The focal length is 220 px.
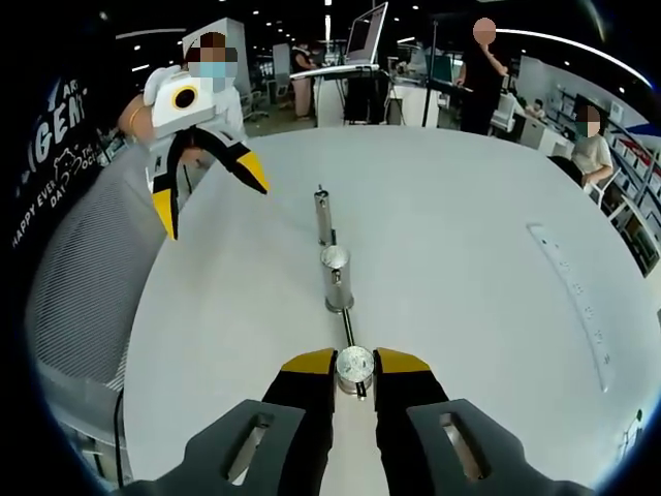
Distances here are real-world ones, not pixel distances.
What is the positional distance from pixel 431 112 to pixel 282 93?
131.79 inches

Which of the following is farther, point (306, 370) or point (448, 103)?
point (448, 103)

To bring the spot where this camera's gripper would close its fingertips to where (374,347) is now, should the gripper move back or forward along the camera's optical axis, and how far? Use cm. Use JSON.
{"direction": "forward", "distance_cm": 3.9}

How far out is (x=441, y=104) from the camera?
62.94 inches

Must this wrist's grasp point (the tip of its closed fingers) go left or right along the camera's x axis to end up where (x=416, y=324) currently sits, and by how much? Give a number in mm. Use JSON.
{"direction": "right", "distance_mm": 59}

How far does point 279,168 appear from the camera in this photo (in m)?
0.366

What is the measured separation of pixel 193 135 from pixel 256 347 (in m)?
0.237

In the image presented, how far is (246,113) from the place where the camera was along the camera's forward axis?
3238mm

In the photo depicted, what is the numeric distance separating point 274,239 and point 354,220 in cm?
9.9

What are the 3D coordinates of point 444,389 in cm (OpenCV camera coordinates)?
(8.0, 10.8, 13.6)

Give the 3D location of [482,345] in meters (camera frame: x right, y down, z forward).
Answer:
(0.125, 0.083, 0.156)

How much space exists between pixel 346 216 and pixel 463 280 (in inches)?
6.16

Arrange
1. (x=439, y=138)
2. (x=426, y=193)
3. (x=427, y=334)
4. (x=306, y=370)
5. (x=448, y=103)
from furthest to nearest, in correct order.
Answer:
(x=448, y=103), (x=439, y=138), (x=426, y=193), (x=427, y=334), (x=306, y=370)

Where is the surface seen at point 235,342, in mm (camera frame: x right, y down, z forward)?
(-95, 79, 166)

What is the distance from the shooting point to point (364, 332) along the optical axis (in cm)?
17.4

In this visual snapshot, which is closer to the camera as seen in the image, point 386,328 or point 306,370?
point 306,370

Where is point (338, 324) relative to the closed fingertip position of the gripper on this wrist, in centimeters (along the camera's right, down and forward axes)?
(-0.9, -0.1, 5.3)

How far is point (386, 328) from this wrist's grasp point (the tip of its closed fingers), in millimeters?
60

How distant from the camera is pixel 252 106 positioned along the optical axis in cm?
330.4

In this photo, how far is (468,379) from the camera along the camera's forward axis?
0.451 ft

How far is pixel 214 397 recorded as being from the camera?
5.11 inches

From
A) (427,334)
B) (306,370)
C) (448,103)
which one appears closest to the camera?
(306,370)

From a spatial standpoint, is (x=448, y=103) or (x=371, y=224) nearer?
(x=371, y=224)

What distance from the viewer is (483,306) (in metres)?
0.181

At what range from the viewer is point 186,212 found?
29.8 cm

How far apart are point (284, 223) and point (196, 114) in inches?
6.92

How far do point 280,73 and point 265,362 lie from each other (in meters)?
4.820
